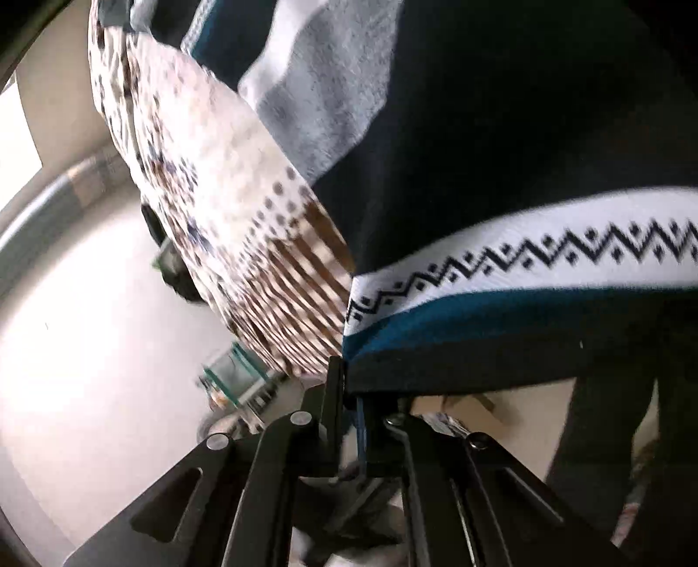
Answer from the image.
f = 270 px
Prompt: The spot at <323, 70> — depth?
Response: approximately 10.6 cm

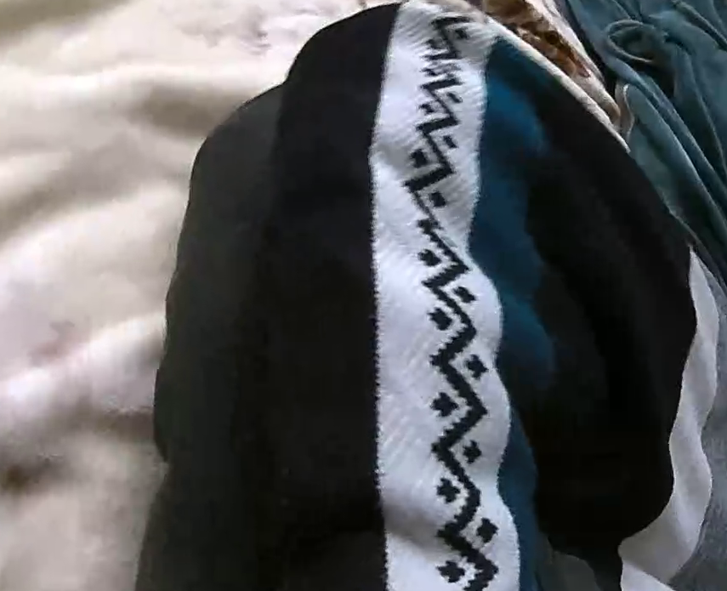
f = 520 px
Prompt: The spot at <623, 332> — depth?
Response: approximately 11.2 cm

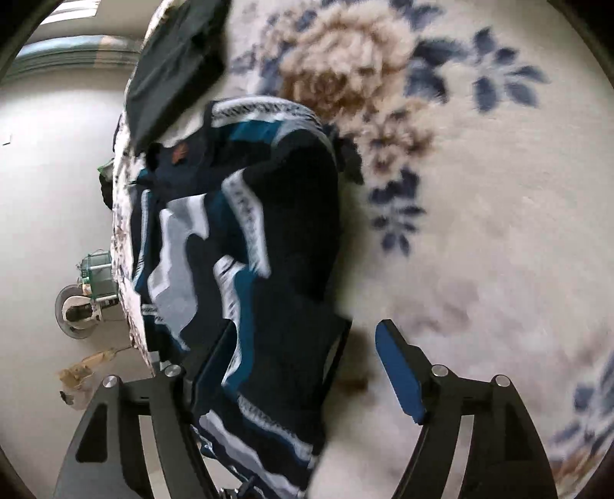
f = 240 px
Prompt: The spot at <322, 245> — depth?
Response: approximately 13.8 cm

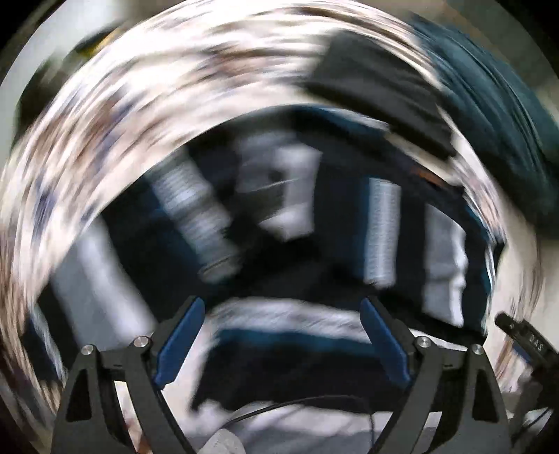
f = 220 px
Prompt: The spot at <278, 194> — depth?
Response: approximately 21.0 cm

